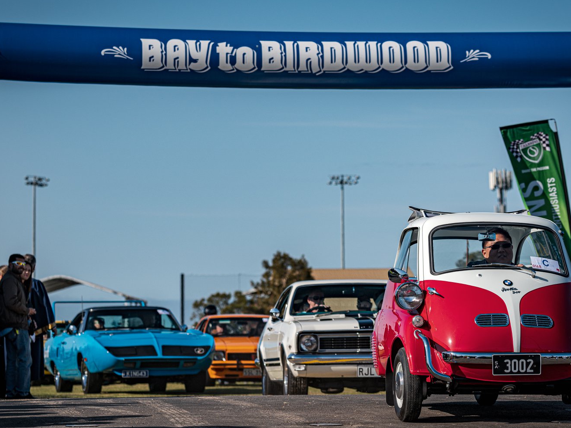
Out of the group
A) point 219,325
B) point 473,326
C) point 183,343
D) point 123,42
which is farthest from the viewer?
point 219,325

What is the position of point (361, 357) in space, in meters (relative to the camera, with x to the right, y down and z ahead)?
(1.01, 1.92, 12.34)

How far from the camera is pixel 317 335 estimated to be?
12502 mm

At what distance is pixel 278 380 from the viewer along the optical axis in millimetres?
13871

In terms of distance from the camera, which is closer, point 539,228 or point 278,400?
point 539,228

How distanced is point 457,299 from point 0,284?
7402 mm

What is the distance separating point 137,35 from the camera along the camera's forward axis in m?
13.5

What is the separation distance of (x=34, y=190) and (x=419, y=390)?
6841cm

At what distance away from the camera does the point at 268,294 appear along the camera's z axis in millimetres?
48727

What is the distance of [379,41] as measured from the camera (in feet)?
45.6

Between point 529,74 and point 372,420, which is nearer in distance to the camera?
point 372,420

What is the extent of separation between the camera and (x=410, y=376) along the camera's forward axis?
8.07 m

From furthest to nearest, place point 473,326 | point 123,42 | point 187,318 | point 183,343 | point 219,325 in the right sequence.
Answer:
point 187,318 > point 219,325 > point 183,343 > point 123,42 > point 473,326

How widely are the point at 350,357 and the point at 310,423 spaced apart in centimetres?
422

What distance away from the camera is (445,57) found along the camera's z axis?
13850 millimetres

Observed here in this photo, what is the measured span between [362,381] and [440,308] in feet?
15.5

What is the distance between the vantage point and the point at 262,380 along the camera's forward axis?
591 inches

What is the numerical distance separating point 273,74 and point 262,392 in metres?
6.67

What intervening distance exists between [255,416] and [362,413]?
105 centimetres

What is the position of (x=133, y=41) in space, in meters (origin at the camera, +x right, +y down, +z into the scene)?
(-2.21, -2.52, 13.46)

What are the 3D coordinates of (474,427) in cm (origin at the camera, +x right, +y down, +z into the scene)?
(160, 181, 783)

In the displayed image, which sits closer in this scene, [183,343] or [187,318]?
[183,343]

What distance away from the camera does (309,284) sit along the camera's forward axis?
13.9 m
